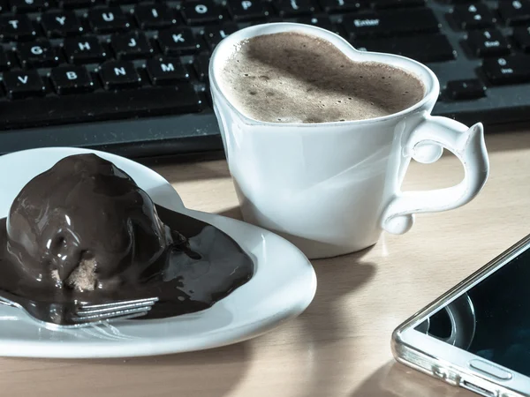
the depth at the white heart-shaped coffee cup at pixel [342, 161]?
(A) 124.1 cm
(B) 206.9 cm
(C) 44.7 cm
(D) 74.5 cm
C

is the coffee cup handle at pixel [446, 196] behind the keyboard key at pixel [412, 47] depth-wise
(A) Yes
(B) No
B

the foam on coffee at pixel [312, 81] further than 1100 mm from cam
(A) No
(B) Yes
A

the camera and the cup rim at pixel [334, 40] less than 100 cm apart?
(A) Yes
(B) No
A

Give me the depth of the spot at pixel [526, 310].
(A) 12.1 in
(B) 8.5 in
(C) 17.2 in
C

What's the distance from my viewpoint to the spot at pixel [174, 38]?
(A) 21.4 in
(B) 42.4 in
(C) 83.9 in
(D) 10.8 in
A

